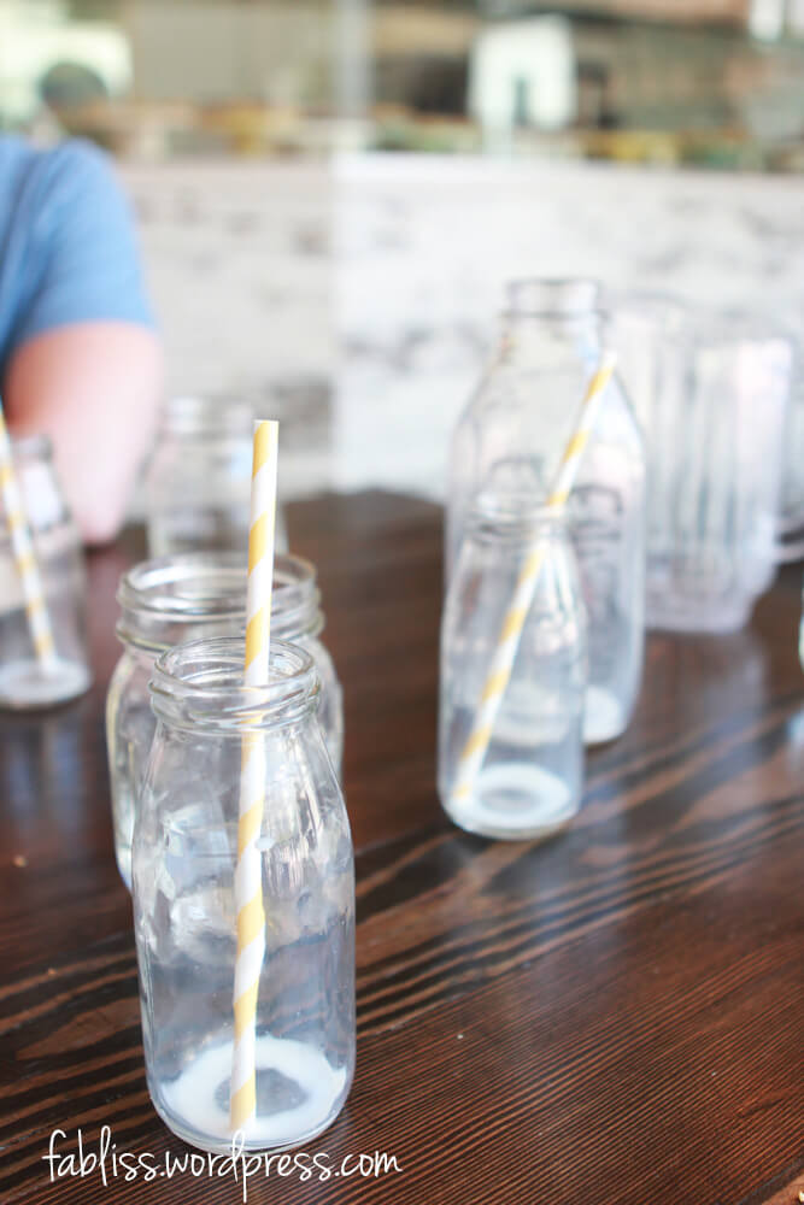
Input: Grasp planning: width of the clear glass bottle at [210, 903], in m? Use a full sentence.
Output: Measured across, the clear glass bottle at [210, 903] comes to 0.061 meters.
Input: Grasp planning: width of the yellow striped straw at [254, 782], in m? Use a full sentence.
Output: Measured across, the yellow striped straw at [254, 782] comes to 0.006 meters.
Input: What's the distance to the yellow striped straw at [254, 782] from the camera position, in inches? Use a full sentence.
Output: Measured from the camera, the yellow striped straw at [254, 782] is 18.7 inches away.
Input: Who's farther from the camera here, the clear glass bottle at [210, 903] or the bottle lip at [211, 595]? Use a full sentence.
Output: Between the clear glass bottle at [210, 903] and the bottle lip at [211, 595], the more distant from the lens is the bottle lip.
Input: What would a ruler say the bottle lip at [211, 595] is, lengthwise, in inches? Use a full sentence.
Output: The estimated length of the bottle lip at [211, 595] is 2.8 inches.
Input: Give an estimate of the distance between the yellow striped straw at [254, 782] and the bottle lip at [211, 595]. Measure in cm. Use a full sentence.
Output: A string stretched from the yellow striped straw at [254, 782] to the bottle lip at [211, 595] would measure 18.8 centimeters.
